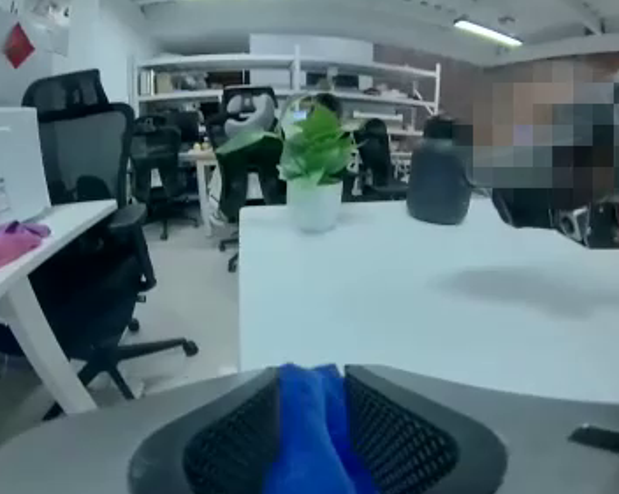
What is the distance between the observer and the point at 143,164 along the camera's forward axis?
203.8 cm

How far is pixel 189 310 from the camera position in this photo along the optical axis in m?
1.427

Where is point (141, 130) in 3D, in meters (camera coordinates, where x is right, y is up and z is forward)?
(-1.425, 0.973, 1.893)

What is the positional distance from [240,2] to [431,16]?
2.688 metres

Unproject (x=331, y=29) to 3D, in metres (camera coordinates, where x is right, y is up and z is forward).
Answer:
(0.327, 3.114, 3.095)

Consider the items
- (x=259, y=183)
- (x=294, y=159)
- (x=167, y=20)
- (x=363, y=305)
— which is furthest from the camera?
(x=167, y=20)

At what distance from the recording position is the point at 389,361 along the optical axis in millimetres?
200

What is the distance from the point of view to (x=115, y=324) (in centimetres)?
63.3

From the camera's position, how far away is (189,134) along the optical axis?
2659mm

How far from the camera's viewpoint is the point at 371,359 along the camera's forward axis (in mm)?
202

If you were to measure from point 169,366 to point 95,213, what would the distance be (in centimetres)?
85.3

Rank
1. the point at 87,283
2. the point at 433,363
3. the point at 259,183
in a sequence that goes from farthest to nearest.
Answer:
the point at 259,183 → the point at 87,283 → the point at 433,363

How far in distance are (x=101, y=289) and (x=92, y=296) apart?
3.3cm

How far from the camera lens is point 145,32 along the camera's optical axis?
8.260ft

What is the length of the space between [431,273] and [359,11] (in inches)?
168.68

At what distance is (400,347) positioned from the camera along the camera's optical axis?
0.706 feet

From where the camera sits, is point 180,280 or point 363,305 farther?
point 180,280

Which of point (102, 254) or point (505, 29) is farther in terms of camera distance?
point (505, 29)

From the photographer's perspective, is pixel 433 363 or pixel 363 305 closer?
pixel 433 363

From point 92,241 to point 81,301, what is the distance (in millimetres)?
274

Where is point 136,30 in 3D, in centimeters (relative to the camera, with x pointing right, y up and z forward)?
(-211.1, 261.4, 227.5)

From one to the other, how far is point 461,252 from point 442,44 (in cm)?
483.4

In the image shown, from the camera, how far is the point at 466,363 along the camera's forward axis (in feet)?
0.630
